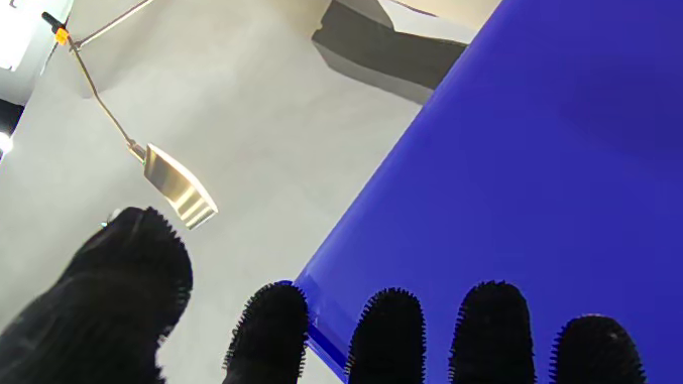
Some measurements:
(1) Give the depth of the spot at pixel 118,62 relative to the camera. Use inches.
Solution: 36.8
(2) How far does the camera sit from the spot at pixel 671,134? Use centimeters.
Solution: 23.6
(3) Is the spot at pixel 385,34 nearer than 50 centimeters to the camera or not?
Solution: no
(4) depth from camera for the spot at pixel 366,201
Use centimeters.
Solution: 30.5
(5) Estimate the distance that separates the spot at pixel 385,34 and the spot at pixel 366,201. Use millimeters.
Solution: 510
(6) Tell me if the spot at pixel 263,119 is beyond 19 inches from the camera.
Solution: yes
